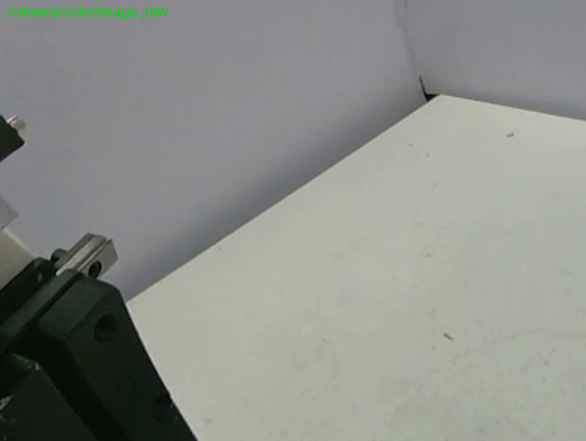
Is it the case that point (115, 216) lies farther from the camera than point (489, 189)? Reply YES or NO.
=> YES
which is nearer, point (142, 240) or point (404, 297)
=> point (404, 297)
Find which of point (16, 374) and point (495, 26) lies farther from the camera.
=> point (495, 26)
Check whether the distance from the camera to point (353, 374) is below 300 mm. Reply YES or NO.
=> NO
